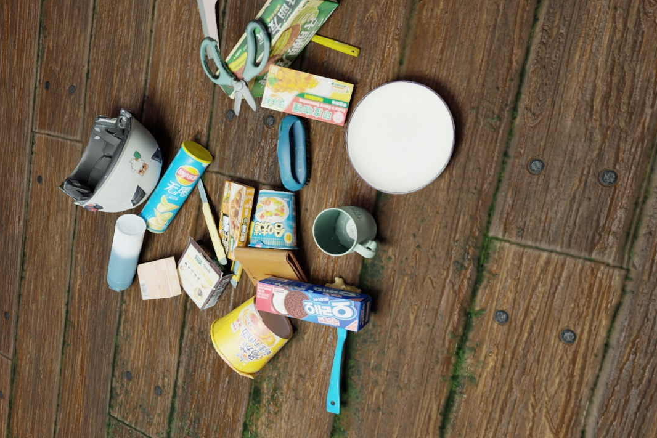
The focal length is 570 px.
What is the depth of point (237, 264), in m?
1.17
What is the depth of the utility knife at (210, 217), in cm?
119.6
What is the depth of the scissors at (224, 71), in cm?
100.2
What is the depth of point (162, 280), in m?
1.25
